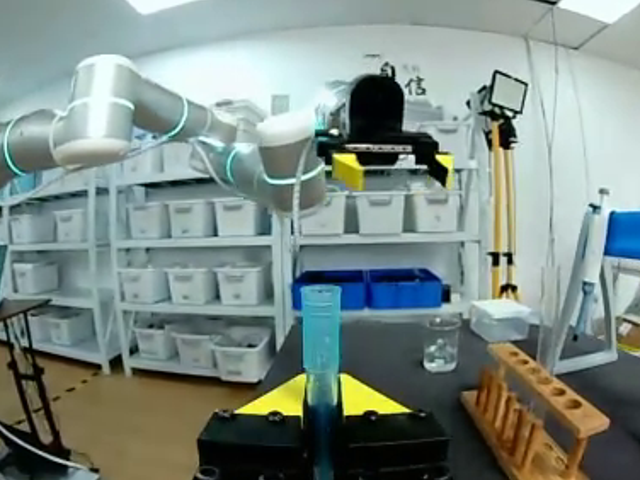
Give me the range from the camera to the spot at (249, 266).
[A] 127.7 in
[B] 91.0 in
B
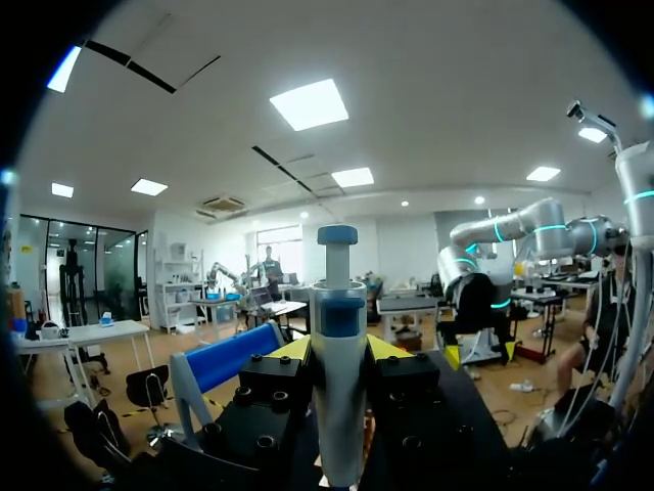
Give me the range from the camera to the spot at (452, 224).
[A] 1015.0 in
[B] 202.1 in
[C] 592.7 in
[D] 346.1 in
B
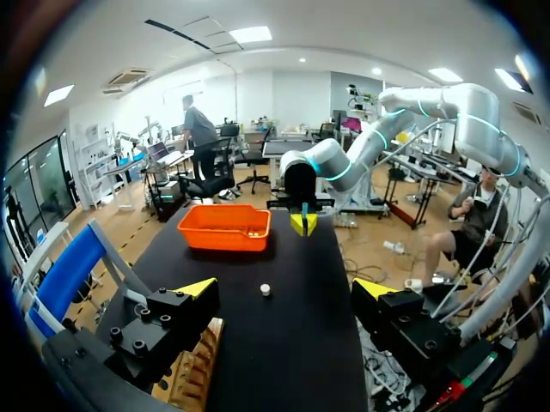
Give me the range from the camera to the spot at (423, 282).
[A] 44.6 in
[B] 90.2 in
A
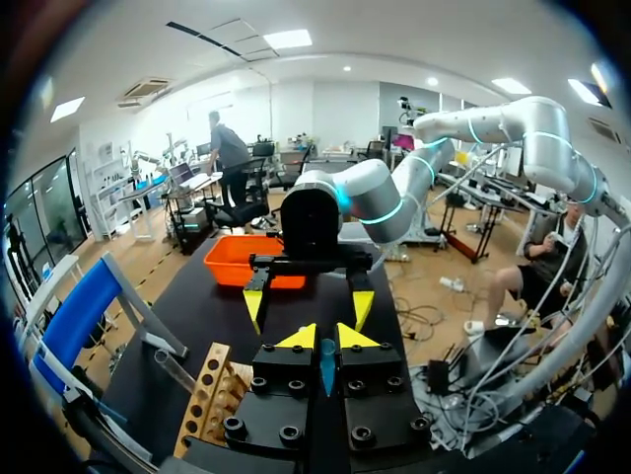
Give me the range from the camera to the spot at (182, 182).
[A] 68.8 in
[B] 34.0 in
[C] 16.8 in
A
